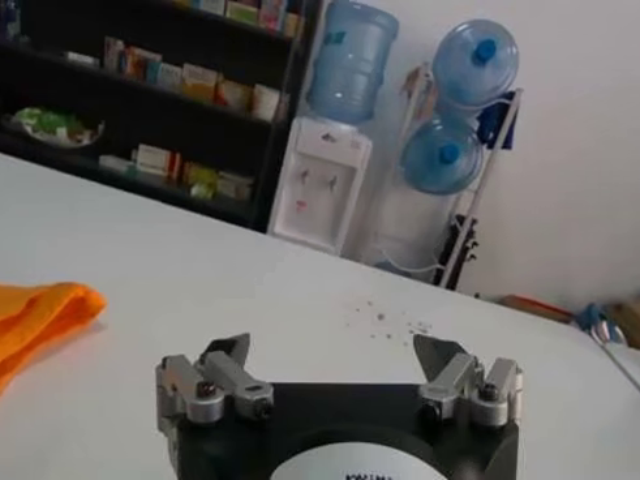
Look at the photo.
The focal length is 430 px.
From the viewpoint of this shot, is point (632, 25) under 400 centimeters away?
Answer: Yes
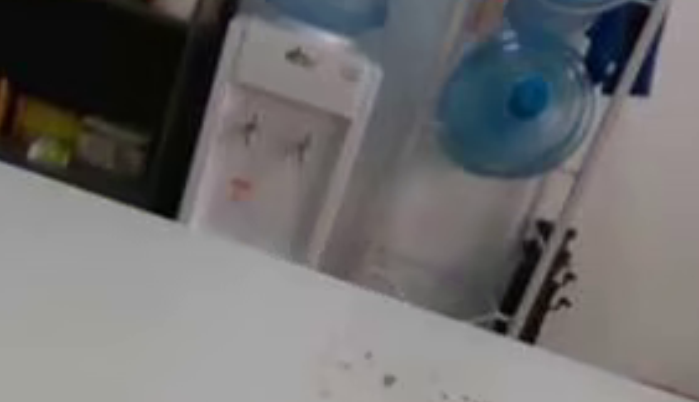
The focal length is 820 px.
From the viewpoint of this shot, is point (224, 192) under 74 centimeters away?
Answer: No
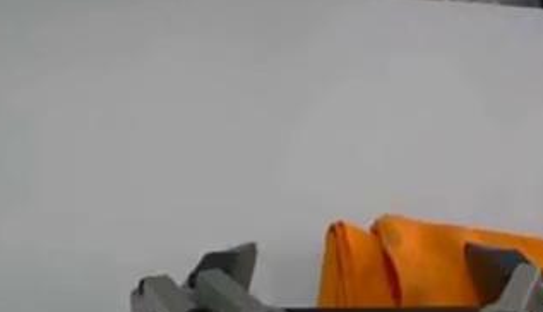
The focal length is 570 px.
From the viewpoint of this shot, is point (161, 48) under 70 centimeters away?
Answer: Yes
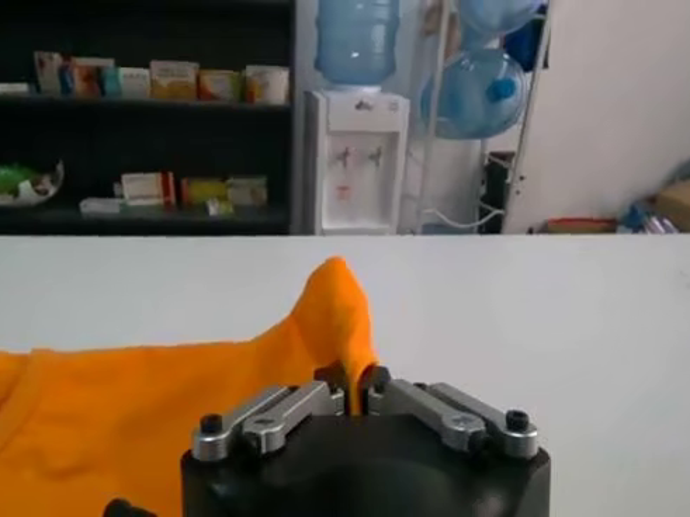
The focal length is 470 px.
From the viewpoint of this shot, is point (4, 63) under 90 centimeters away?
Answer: No
